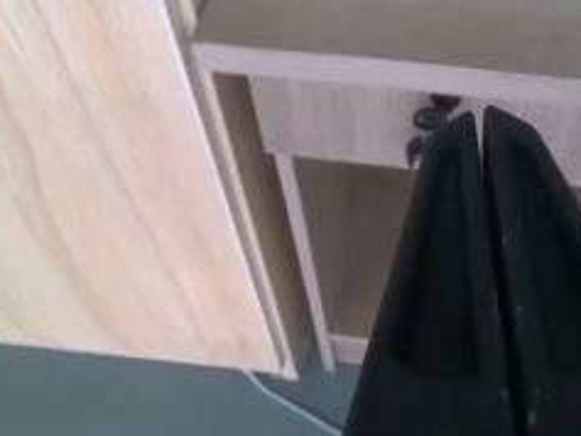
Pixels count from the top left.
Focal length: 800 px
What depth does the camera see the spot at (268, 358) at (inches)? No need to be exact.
That's 42 inches.

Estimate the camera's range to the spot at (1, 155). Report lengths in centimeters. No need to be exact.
75 centimeters or so.

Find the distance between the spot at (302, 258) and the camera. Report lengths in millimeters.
It's 884 millimeters away.

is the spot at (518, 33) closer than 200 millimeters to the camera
no

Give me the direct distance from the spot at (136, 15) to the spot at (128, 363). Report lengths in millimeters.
About 772 millimeters apart.

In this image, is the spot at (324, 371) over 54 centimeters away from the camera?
yes

